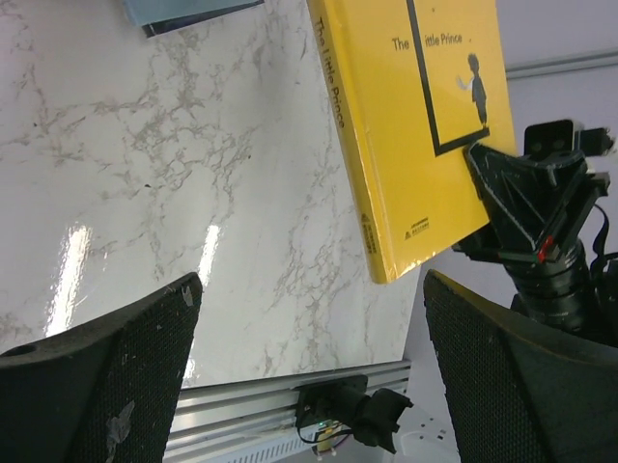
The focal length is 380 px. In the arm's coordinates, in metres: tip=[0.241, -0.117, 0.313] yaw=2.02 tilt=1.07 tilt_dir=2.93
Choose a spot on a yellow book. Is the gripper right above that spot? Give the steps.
Yellow book: pixel (415, 76)
Going straight down, the gripper lands at: (71, 229)
Gap right in the image ~ 0.095 m
Gap up in the image ~ 0.098 m
Image right, in the arm's axes = (cos(yaw), sin(yaw)) = (cos(2.02), sin(2.02)) = (-0.434, 0.901)
Image up, in the arm's axes = (-sin(yaw), cos(yaw)) = (-0.901, -0.434)
Move = gap right * image right + gap up * image up = 0.095 * (-0.434, 0.901) + 0.098 * (-0.901, -0.434) = (-0.130, 0.043) m
Goal = tip + move = (0.241, -0.117) + (-0.130, 0.043) = (0.111, -0.074) m
Length of the move = sqrt((-0.130)**2 + 0.043**2) = 0.137 m
Lined up (within 0.02 m)? 0.137 >= 0.02, so no
